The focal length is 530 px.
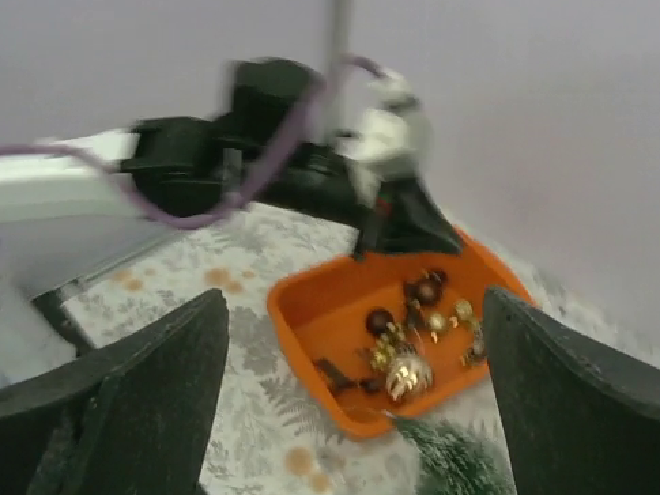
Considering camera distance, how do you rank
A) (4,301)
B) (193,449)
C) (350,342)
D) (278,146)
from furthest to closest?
(350,342) → (4,301) → (278,146) → (193,449)

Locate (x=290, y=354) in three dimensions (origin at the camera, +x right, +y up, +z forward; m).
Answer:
(-0.054, -0.148, 0.752)

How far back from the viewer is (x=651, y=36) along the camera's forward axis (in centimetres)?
68.4

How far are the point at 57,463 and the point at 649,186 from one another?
2.950ft

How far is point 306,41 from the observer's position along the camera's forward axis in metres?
1.070

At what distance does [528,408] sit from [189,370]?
0.234 ft

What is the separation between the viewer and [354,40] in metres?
1.096

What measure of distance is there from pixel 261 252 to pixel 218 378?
891mm

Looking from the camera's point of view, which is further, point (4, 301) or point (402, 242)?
point (4, 301)

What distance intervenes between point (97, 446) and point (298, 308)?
79.7 centimetres

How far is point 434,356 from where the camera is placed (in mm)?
877

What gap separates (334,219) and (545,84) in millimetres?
564

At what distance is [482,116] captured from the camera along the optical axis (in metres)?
0.953

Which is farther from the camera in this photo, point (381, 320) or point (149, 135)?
point (381, 320)

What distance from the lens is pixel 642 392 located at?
72 millimetres

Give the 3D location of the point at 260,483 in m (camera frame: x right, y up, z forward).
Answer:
(-0.093, -0.318, 0.732)

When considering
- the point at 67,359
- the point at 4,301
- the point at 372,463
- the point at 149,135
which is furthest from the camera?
the point at 372,463

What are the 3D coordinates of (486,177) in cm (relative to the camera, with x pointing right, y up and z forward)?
(30.4, 13.6, 101.7)

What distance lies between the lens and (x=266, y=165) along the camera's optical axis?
0.413 metres

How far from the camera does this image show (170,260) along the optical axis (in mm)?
994

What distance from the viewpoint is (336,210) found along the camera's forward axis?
0.441m

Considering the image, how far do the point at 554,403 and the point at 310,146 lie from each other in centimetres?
35.4

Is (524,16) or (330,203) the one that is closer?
(330,203)
